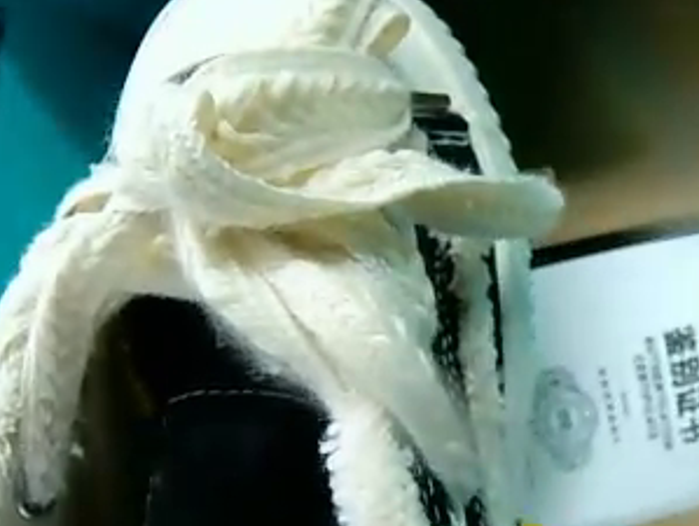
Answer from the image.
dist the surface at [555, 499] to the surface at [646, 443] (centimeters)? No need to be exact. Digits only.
4
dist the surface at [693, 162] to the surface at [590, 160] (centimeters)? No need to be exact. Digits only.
4
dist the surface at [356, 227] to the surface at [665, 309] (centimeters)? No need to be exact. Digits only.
14
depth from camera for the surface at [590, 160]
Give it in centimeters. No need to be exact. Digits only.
16
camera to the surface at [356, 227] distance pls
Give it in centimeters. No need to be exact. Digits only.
7
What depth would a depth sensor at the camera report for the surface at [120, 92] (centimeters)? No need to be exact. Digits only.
18
